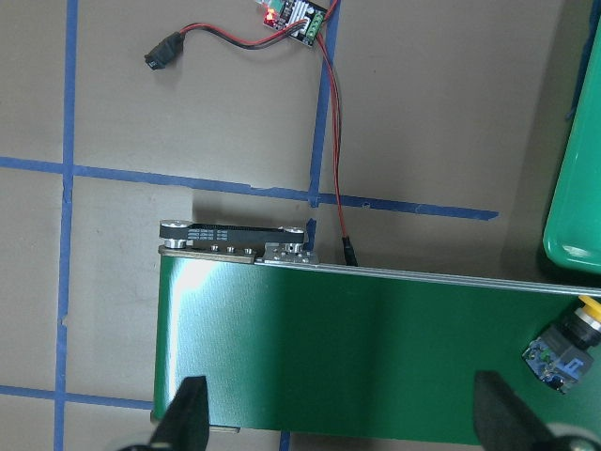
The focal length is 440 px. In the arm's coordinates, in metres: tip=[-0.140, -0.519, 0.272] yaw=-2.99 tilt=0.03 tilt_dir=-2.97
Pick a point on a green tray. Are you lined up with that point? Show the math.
Green tray: pixel (573, 232)
Spot straight below the gripper: (313, 268)
Gap right in the picture ≈ 0.260 m
Gap up in the picture ≈ 0.015 m
Picture right, in the arm's axes = (cos(yaw), sin(yaw)) = (cos(-2.99), sin(-2.99)) = (-0.989, -0.151)
Picture up, in the arm's axes = (-sin(yaw), cos(yaw)) = (0.151, -0.989)
Move = gap right × picture right + gap up × picture up = 0.260 × (-0.989, -0.151) + 0.015 × (0.151, -0.989) = (-0.255, -0.054) m
Goal = tip + move = (-0.140, -0.519) + (-0.255, -0.054) = (-0.395, -0.573) m
Distance to move = √((-0.255)² + (-0.054)²) = 0.261 m
Lined up (within 0.02 m)? 0.261 ≥ 0.02, so no
